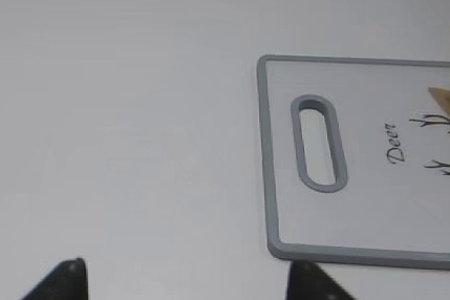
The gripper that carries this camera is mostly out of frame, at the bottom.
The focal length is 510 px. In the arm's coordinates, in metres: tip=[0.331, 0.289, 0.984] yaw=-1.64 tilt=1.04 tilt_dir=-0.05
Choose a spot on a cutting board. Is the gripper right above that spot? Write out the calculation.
Cutting board: at (387, 198)
Going straight down, the gripper lands: below the image
Offset right in the image ≈ 0.156 m
Offset up in the image ≈ 0.180 m
Image right, in the arm's axes = (cos(yaw), sin(yaw)) = (cos(-1.64), sin(-1.64)) = (-0.069, -0.998)
Image up, in the arm's axes = (-sin(yaw), cos(yaw)) = (0.998, -0.069)
Move = offset right × image right + offset up × image up = 0.156 × (-0.069, -0.998) + 0.180 × (0.998, -0.069) = (0.169, -0.168) m
Goal = tip + move = (0.331, 0.289) + (0.169, -0.168) = (0.500, 0.121) m
Distance to move = √(0.169² + (-0.168)²) = 0.238 m
Lined up (within 0.02 m)? 0.238 ≥ 0.02, so no
